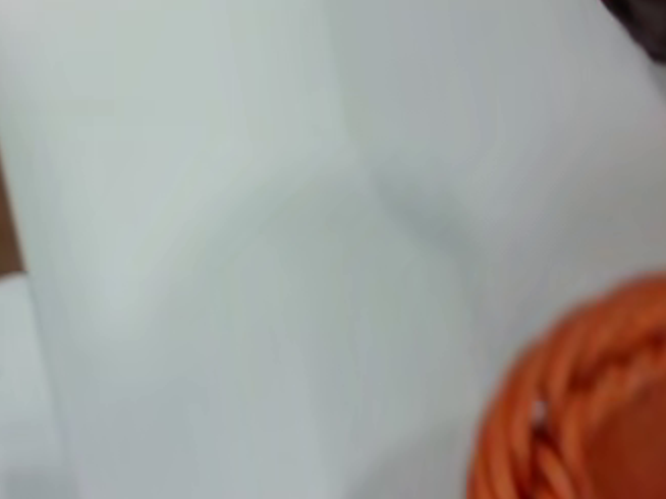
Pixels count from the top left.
Could you tell me how far apart the spot at pixel (392,465) and the spot at pixel (404,377) really are? (Unit: m) No need to be exact.
Answer: 0.02 metres
How far off is the spot at pixel (640,53) from whoever took this picture? (Unit: m) No need to be exact.
Answer: 0.28 metres
How far apart, point to point, are the spot at pixel (115,98) and the spot at pixel (640,53)? (Unit: m) No need to be exact.
Answer: 0.12 metres
